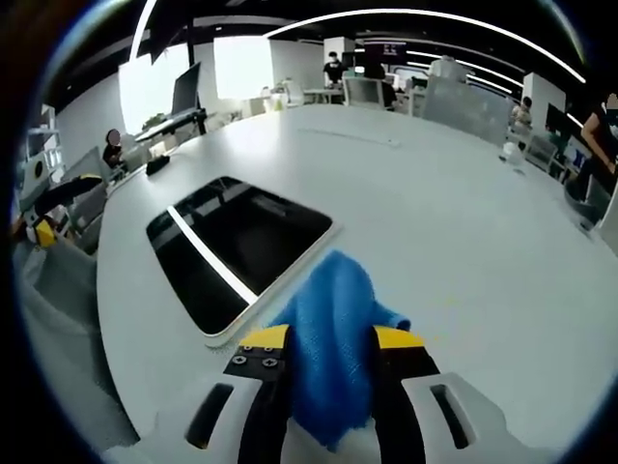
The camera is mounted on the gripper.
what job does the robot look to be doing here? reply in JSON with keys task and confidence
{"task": "wiping a glossy panel with a cloth", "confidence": "medium"}

Are the camera and the blue cloth seen at 333,338 less than 0.067 metres apart?
no

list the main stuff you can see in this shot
A blue cloth in a gripper, a glossy black panel with a pale edge, a white table, office chairs, a monitor and a few people in the background.

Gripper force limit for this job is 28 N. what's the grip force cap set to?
28 N

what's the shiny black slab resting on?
on the white table

